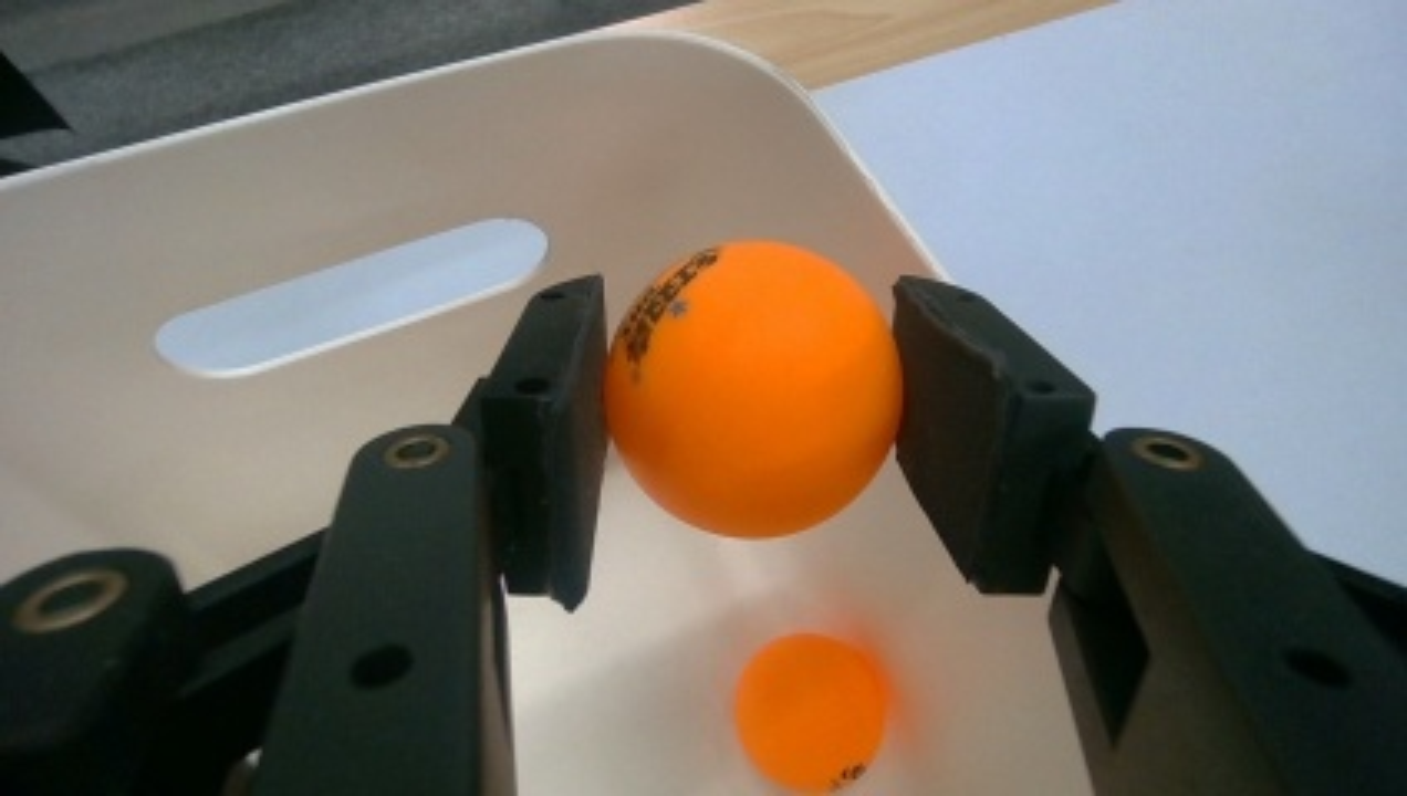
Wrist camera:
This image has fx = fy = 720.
> check: width of the orange ball at <754, 389> < 2 centimetres?
no
> Let me know the depth of the orange ball at <754, 389>. Report lengths in centimeters.
about 9.8 centimetres
